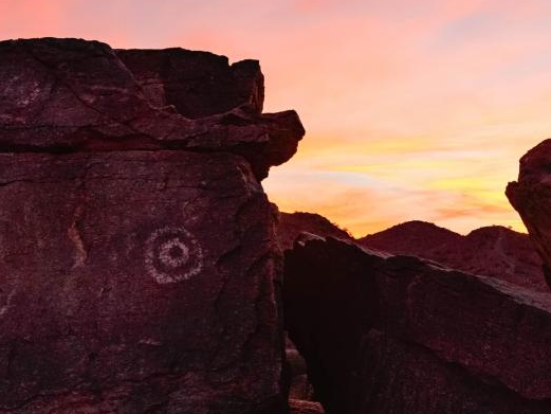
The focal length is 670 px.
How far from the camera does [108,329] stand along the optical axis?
7802 mm

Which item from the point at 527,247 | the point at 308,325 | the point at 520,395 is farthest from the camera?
the point at 527,247

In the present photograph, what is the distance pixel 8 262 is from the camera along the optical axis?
807cm

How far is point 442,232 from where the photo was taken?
73.0 ft

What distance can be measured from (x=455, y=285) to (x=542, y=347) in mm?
1182

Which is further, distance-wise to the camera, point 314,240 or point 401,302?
point 314,240

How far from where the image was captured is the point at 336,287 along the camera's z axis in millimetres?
10170

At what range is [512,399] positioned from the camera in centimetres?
746

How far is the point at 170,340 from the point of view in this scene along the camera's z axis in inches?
306

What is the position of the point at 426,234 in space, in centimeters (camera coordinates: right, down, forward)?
(498, 88, 2227)

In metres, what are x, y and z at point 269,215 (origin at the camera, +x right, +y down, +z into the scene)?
(-0.08, 0.09, 8.49)

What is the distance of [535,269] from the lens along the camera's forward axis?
1948 centimetres

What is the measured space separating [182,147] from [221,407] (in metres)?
3.08

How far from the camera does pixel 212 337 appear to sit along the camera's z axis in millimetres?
7774

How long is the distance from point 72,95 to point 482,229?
637 inches

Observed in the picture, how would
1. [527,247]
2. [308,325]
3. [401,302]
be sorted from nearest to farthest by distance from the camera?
[401,302], [308,325], [527,247]

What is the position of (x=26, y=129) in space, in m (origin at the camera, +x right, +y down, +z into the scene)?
(-3.10, -0.97, 8.44)

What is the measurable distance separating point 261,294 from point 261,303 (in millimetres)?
100

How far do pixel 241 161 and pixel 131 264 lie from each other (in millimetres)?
1868

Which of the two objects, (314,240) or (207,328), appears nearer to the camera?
(207,328)

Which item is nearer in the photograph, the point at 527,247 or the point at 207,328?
the point at 207,328

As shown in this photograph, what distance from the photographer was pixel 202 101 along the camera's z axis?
31.3 feet

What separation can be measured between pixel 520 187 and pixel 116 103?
21.6ft
